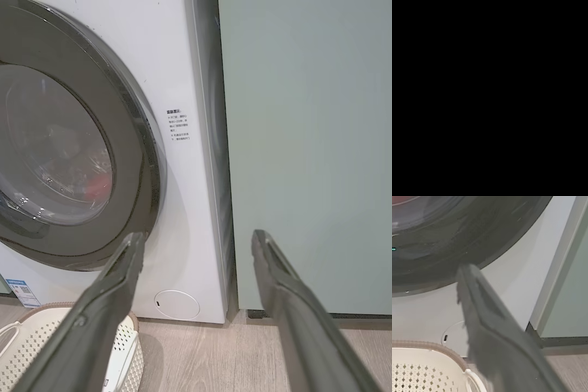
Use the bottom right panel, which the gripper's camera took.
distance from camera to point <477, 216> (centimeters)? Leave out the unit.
47.5
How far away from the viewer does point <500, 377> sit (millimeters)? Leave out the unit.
80
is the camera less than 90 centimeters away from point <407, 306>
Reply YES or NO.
YES
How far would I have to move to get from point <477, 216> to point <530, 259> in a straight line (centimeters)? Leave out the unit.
14.6
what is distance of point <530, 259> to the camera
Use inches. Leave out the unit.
23.1
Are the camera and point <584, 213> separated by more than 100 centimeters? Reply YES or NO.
NO
